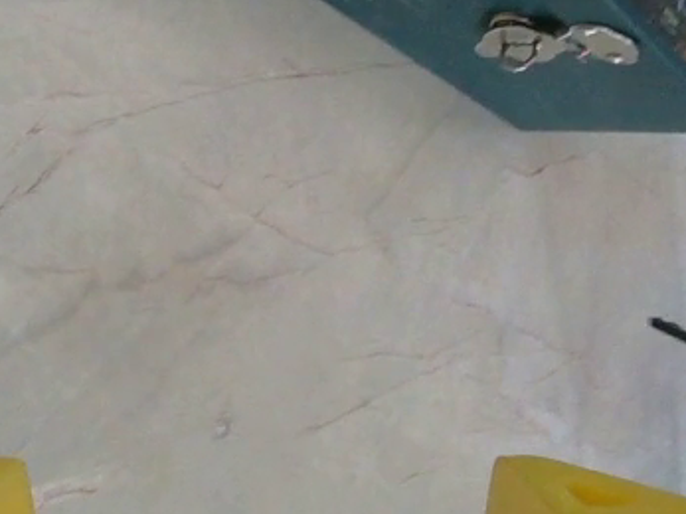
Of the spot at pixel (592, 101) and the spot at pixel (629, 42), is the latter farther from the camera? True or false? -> False
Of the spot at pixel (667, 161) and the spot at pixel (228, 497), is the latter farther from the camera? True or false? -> False
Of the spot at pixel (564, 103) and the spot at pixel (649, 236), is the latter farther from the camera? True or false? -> True
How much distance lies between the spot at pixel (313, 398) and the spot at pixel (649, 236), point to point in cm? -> 21.8 cm
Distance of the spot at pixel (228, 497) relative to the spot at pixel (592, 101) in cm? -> 15.0 cm
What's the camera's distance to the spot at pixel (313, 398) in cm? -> 22.3 cm
